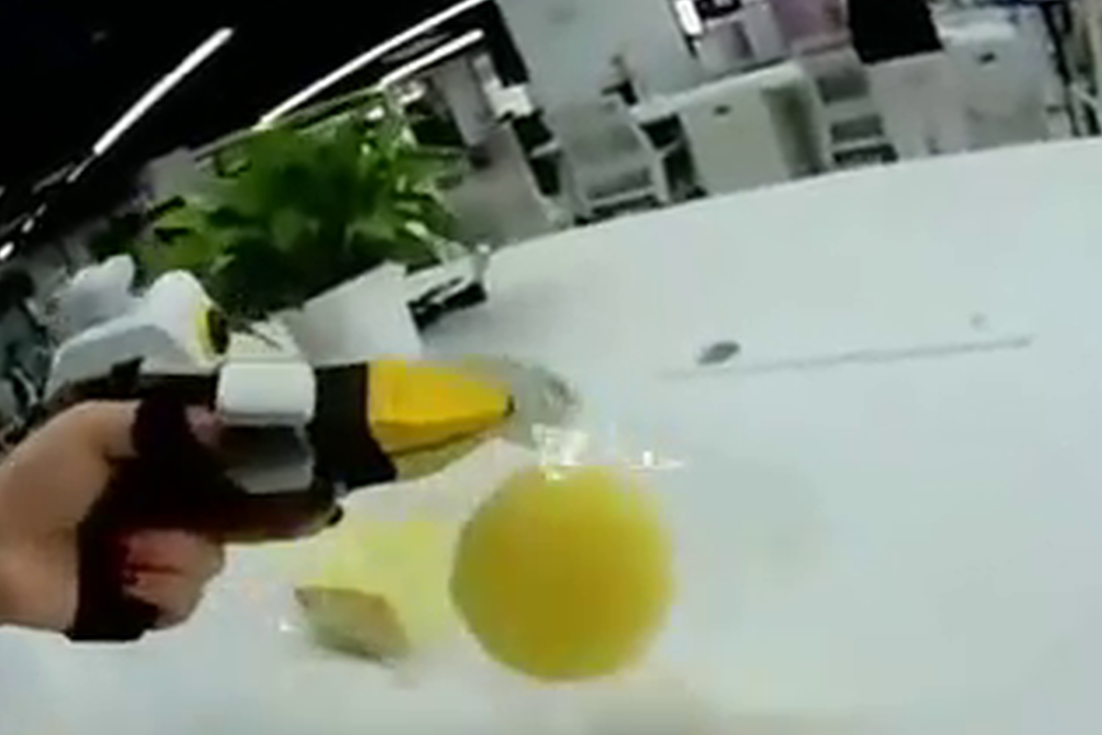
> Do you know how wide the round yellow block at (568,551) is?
7.5 centimeters
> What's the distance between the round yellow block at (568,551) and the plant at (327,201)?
63.8 centimeters
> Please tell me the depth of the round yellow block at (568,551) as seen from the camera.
24.0 centimeters
